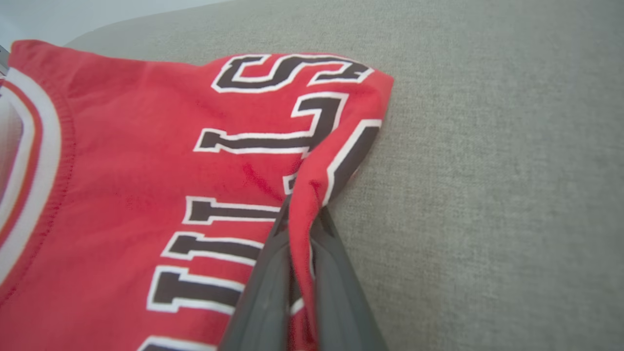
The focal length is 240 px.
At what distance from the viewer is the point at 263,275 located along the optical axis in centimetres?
6.6

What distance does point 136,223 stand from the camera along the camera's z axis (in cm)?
9.5

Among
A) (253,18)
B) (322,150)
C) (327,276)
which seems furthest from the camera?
(253,18)

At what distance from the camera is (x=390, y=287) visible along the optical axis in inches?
3.23

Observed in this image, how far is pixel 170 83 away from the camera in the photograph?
0.382 feet

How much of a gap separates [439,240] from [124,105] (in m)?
0.15

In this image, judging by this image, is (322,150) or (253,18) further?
(253,18)

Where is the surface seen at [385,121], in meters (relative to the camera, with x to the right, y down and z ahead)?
(0.035, -0.035, 0.116)

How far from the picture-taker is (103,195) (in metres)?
0.10

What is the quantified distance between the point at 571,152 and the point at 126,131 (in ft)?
0.63

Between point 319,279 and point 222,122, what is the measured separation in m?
0.08

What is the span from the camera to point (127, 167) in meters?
0.10

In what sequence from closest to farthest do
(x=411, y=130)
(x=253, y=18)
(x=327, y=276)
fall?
(x=327, y=276)
(x=411, y=130)
(x=253, y=18)

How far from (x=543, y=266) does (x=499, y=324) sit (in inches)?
0.98

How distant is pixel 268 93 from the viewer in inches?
4.06

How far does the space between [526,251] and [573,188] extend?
1.30 inches

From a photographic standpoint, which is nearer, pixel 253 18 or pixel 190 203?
pixel 190 203

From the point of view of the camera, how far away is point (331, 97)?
0.322ft

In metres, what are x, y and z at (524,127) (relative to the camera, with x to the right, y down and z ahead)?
(0.092, -0.028, 0.099)

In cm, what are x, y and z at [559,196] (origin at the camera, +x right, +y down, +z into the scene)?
(9.1, 0.2, 8.3)

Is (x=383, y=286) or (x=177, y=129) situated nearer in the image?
(x=383, y=286)

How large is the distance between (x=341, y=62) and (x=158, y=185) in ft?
0.32

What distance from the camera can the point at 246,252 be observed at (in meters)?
0.08
